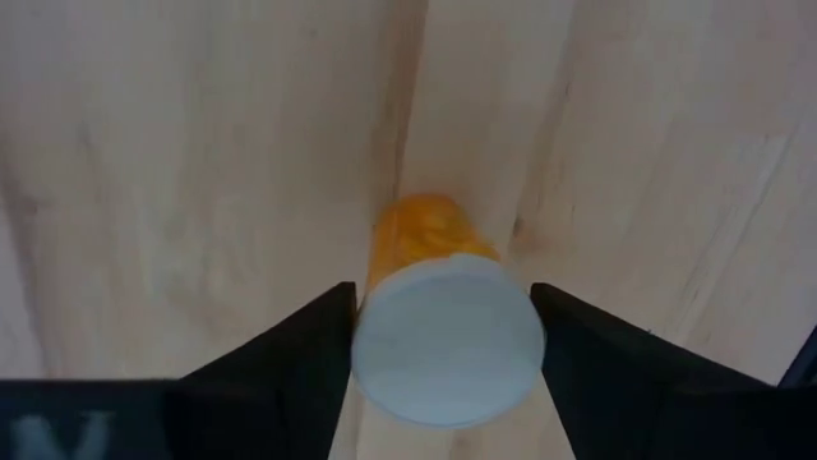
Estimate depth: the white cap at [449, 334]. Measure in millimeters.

90

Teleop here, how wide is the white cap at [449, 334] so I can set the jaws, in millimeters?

42

